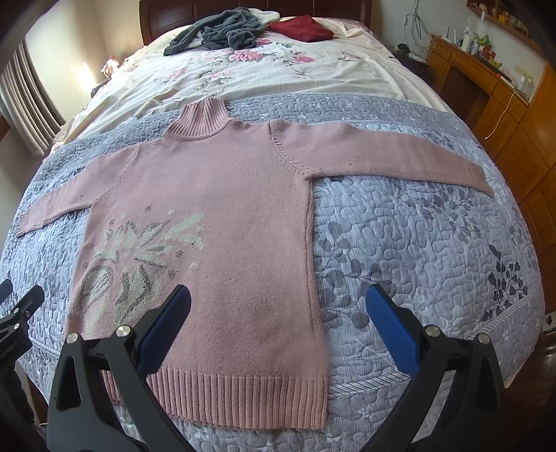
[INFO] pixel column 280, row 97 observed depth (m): 0.516
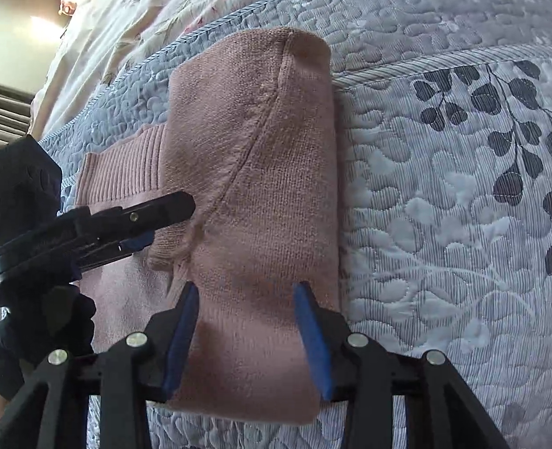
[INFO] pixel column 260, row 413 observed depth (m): 0.137
